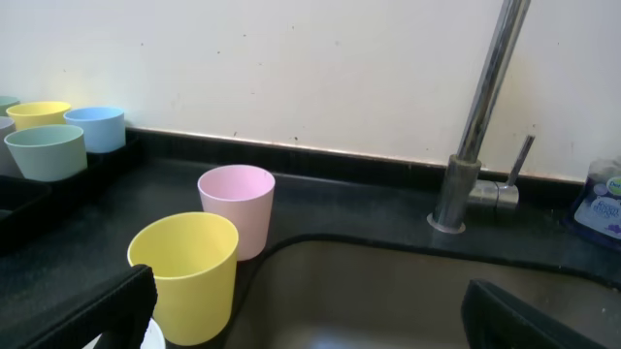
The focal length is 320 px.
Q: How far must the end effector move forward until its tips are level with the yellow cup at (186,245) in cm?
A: 13.7 cm
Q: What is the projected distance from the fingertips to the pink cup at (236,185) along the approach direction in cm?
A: 23.3 cm
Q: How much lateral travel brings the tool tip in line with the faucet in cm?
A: 18.3 cm to the right
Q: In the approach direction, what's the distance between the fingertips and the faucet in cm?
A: 26.1 cm
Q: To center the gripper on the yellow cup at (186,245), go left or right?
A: left
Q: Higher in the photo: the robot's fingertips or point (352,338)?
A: the robot's fingertips
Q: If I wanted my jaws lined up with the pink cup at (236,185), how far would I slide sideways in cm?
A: 8.5 cm to the left
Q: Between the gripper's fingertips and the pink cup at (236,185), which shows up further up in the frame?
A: the pink cup at (236,185)
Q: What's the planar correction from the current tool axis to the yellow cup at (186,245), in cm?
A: 10.8 cm to the left, then 10.7 cm down
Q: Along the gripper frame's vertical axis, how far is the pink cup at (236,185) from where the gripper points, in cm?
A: 10.2 cm down
